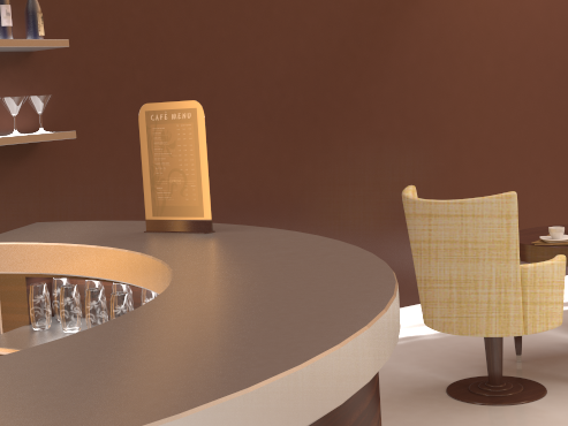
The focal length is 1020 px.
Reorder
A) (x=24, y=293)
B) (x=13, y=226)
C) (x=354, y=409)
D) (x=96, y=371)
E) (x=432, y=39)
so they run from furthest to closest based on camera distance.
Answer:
(x=432, y=39) → (x=13, y=226) → (x=24, y=293) → (x=354, y=409) → (x=96, y=371)

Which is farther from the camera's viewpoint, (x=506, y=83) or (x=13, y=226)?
(x=506, y=83)

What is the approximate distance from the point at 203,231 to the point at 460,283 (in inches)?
74.4

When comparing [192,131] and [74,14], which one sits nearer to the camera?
[192,131]

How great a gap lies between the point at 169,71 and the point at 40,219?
1128 millimetres

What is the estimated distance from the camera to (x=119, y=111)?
5.19 m

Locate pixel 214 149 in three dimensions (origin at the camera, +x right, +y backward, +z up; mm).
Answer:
(-385, -5667, 356)

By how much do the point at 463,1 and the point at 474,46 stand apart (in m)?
0.31

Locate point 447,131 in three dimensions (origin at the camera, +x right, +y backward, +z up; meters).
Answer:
(1.07, -6.75, 0.53)

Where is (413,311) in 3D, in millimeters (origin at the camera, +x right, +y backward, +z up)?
(848, -6819, -647)

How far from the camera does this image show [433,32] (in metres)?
6.64

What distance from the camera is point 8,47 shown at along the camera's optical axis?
439 cm

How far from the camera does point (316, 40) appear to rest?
20.0 ft

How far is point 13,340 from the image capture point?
3.10m

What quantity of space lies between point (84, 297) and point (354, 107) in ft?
11.1

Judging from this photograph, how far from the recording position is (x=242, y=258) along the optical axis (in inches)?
104

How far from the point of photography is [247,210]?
5.85 meters

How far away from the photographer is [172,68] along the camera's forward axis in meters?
5.44

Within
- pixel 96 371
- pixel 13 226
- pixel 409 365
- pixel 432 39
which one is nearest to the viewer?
pixel 96 371

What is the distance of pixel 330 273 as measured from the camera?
7.70 feet

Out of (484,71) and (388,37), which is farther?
(484,71)

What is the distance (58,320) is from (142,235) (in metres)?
0.41

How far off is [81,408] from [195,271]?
3.54 feet
